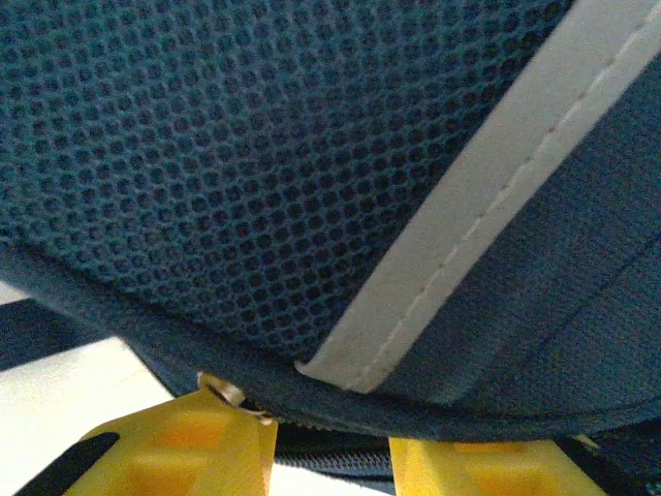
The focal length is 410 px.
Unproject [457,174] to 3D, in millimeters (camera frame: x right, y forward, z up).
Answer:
(19, 60, 11)

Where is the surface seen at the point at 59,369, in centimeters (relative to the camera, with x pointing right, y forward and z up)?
(-11.0, 16.5, -5.0)

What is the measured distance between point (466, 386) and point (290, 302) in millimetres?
35

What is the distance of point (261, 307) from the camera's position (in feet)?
0.213

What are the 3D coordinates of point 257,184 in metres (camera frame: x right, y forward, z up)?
(-0.011, 0.061, 0.009)

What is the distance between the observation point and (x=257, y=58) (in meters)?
0.057

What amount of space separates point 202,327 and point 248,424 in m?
0.018

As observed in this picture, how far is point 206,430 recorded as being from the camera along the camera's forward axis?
7.2 cm

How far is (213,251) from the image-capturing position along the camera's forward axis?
6.3 cm

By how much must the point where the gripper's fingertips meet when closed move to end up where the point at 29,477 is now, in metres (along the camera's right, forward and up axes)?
(-0.127, 0.075, -0.063)

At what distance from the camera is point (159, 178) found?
6.0cm

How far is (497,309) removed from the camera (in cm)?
6.8

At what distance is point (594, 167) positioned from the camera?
0.201 feet

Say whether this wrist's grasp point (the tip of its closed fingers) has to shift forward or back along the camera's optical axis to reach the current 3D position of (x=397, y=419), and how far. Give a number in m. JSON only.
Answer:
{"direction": "back", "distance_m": 0.029}

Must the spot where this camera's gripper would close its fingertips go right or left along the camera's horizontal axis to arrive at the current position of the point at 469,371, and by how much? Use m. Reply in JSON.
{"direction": "right", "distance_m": 0.024}

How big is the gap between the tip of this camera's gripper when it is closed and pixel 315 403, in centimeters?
3.2

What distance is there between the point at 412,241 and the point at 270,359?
0.029 metres

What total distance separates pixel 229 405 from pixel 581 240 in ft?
0.215

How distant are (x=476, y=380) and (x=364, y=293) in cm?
2.8

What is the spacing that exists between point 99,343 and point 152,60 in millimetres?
138

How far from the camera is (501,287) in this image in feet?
0.220

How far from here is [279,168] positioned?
0.060 meters
